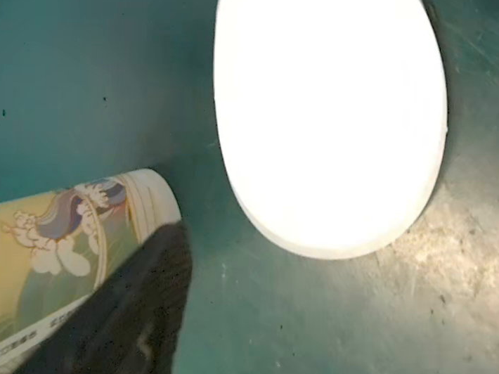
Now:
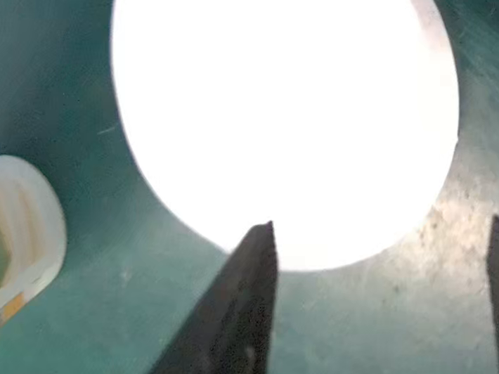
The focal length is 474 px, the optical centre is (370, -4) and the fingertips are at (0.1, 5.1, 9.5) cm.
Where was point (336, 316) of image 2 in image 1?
[390, 326]
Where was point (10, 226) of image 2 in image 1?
[140, 220]
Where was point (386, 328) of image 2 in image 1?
[436, 342]
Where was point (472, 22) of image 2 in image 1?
[487, 24]
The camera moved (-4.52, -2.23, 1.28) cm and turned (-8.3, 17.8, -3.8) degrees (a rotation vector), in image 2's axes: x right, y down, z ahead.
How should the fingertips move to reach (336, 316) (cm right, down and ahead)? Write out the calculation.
In image 1: (390, 326)
Lens distortion: small
Corrected for the turn = (390, 326) rotated by (8.3, -17.8, 3.8) degrees = (225, 239)
Disparity in x = 225 - 336 = -111 px
Pixels from centre = 225 - 370 = -145 px
Depth = (focal length * move right - pixels from centre * move ahead) / disparity = (474 * (-4.52) - (-145) * 1.28) / (-111) = (-2142.48 - (-185.6)) / (-111) = -1956.88 / (-111) = 17.6 cm
Right of the camera ~ -1.3 cm
Down from the camera ~ 11.1 cm
From the fingertips = (right, down, depth) - fingertips = (-1.3, 11.1, 17.6) - (0.1, 5.1, 9.5) = (-1.4, 6.0, 8.1) cm
Is that point where the fingertips would close? no
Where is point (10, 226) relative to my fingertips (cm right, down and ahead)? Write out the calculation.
In image 1: (140, 220)
Lens distortion: small
Corrected for the turn = (140, 220) rotated by (8.3, -17.8, 3.8) degrees = (-75, 159)
Disparity in x = -75 - 10 = -85 px
Pixels from centre = -75 - 370 = -445 px
Depth = (focal length * move right - pixels from centre * move ahead) / disparity = (474 * (-4.52) - (-445) * 1.28) / (-85) = (-2142.48 - (-569.6)) / (-85) = -1572.88 / (-85) = 18.5 cm
Right of the camera ~ -14.1 cm
Down from the camera ~ 8.4 cm
From the fingertips = (right, down, depth) - fingertips = (-14.1, 8.4, 18.5) - (0.1, 5.1, 9.5) = (-14.2, 3.3, 9.0) cm
Is that point where the fingertips would close? no
